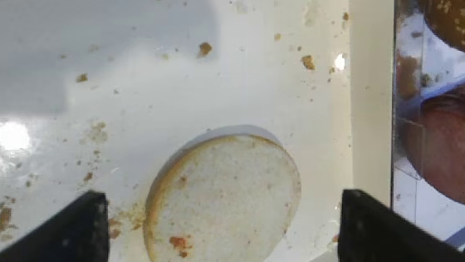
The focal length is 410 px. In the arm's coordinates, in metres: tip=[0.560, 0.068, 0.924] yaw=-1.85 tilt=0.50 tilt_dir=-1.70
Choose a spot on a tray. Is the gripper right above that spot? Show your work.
Tray: at (85, 86)
Where the gripper would land: (136, 137)
Gap right in the image ≈ -0.021 m
Gap up in the image ≈ 0.027 m
Image right, in the arm's axes = (cos(yaw), sin(yaw)) = (cos(-1.85), sin(-1.85)) = (-0.276, -0.961)
Image up, in the arm's axes = (-sin(yaw), cos(yaw)) = (0.961, -0.276)
Move = gap right × image right + gap up × image up = -0.021 × (-0.276, -0.961) + 0.027 × (0.961, -0.276) = (0.032, 0.013) m
New position = tip + move = (0.560, 0.068) + (0.032, 0.013) = (0.592, 0.081) m
Length of the move = √(0.032² + 0.013²) = 0.035 m
Lined up (within 0.02 m)? 0.035 ≥ 0.02, so no
